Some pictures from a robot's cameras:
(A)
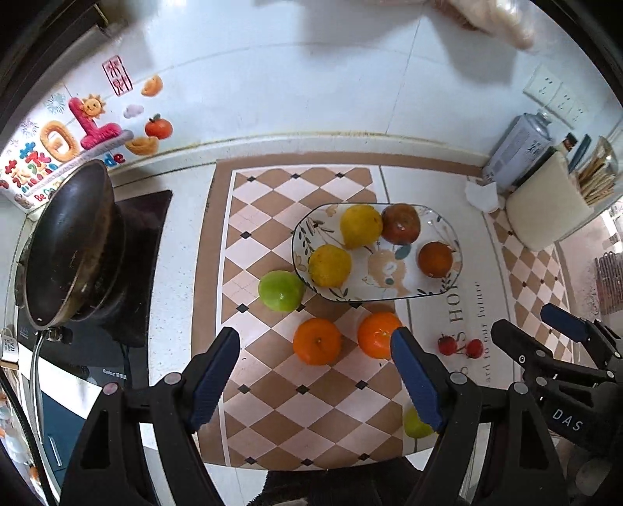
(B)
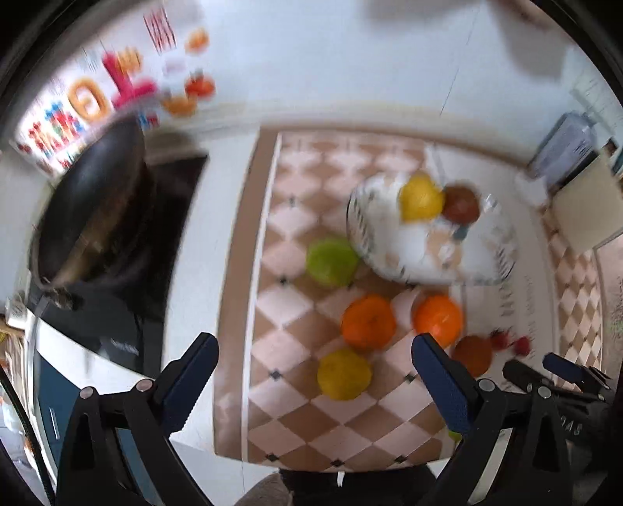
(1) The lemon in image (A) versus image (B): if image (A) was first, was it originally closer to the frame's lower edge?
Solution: No
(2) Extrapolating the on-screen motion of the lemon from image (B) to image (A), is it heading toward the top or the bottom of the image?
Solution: The top
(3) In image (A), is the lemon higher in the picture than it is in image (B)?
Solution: Yes
